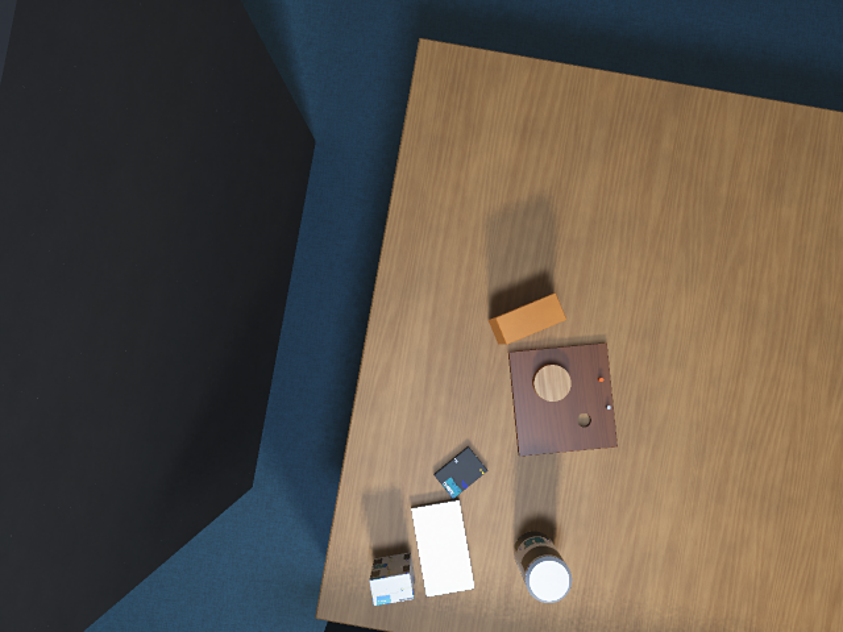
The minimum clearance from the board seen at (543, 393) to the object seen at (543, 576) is 98 millimeters.
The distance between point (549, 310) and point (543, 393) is 128 millimeters.
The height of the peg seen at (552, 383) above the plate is 22 millimeters.
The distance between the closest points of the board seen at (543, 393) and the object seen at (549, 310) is 14 millimeters.
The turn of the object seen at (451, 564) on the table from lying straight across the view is 80°.
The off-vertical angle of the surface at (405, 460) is 90°.
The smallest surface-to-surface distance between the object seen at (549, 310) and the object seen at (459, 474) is 138 millimeters.
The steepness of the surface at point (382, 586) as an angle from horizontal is 1°.
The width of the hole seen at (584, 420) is 18 millimeters.
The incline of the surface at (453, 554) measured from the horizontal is 0°.
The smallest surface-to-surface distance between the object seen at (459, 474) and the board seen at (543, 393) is 44 millimeters.
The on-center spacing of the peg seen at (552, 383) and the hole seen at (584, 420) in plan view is 65 millimeters.
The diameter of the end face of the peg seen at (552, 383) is 46 millimeters.
